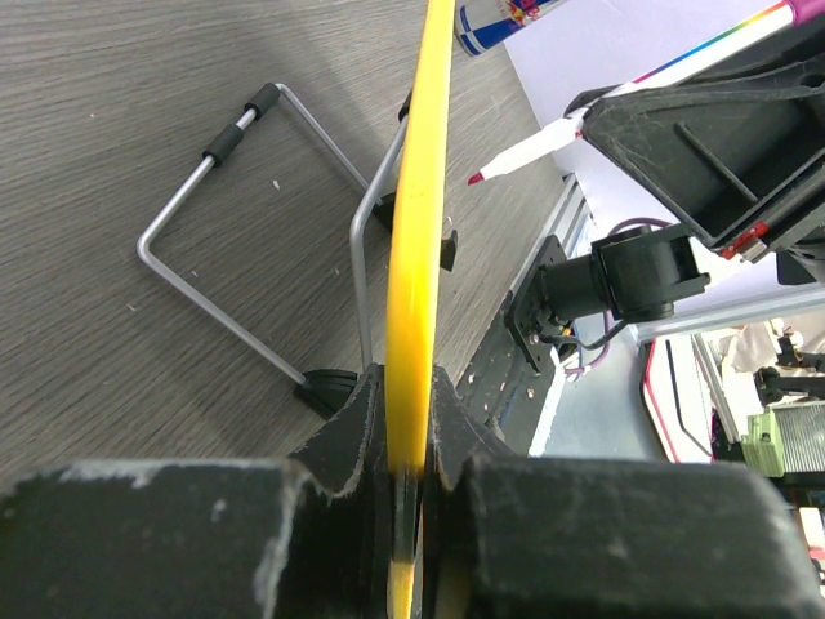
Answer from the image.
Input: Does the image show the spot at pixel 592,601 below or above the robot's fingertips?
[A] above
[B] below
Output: [B] below
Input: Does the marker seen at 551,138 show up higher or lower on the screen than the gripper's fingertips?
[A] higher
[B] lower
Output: [A] higher
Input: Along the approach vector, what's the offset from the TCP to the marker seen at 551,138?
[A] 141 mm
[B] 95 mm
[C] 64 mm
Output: [B] 95 mm
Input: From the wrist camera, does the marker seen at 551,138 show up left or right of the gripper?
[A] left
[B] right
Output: [B] right
